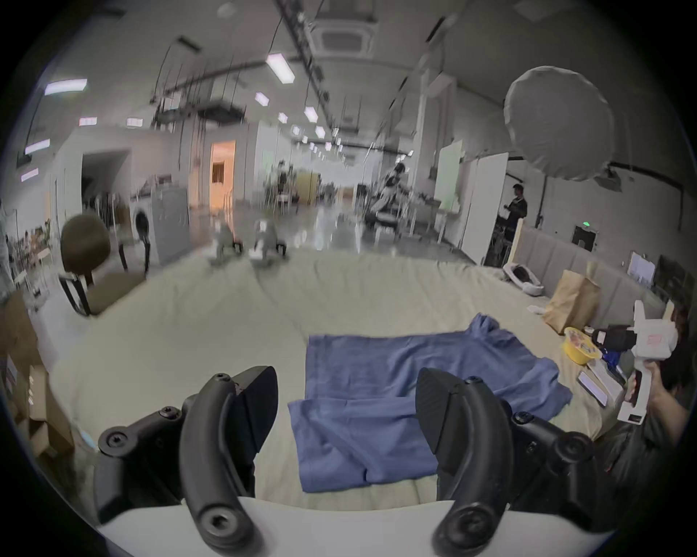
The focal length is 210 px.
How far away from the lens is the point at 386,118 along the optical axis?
580.5 centimetres

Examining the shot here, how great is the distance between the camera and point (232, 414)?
6.2 cm

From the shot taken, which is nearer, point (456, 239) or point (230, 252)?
point (230, 252)

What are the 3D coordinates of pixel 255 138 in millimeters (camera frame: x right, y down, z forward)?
(-3035, -4611, 5254)

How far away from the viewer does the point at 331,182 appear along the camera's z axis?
6.528 meters

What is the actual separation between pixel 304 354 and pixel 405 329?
0.895 ft

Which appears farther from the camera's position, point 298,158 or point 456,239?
point 298,158

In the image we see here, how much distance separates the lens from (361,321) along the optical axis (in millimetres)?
544

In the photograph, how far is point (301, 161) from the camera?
6184 millimetres

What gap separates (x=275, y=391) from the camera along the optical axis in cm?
10.4

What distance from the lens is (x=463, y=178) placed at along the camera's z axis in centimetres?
335.1

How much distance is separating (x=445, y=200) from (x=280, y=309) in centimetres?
418.2

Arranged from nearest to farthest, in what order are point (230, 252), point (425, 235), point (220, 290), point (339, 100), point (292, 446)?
1. point (292, 446)
2. point (220, 290)
3. point (230, 252)
4. point (425, 235)
5. point (339, 100)

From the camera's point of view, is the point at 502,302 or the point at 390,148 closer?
the point at 502,302

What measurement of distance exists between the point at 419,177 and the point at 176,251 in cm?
589.5

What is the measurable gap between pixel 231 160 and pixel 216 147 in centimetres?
85.6

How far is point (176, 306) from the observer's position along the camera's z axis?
474 millimetres

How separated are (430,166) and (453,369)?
6.231 m

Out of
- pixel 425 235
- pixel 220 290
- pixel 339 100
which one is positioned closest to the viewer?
pixel 220 290

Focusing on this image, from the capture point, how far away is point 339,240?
10.684 ft

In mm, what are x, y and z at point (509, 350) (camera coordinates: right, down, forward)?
(445, 196, 437)

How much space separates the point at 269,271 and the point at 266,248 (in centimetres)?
13.5

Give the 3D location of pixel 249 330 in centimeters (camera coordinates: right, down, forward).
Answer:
(-23.8, 12.4, 45.1)
